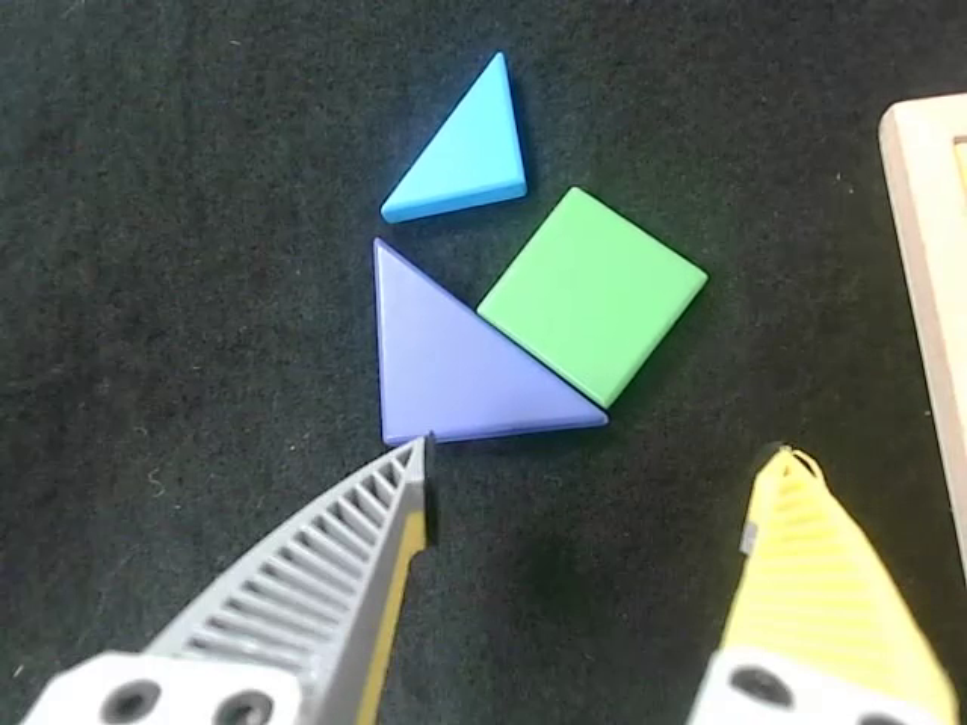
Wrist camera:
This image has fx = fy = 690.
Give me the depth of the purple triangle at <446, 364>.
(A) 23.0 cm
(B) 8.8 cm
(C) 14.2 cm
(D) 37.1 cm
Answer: C
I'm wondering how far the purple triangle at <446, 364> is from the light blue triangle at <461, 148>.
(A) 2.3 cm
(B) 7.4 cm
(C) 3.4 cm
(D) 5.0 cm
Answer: D
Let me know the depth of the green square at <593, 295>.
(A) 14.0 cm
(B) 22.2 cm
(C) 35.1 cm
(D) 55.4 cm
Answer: A
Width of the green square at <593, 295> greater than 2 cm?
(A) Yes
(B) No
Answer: A
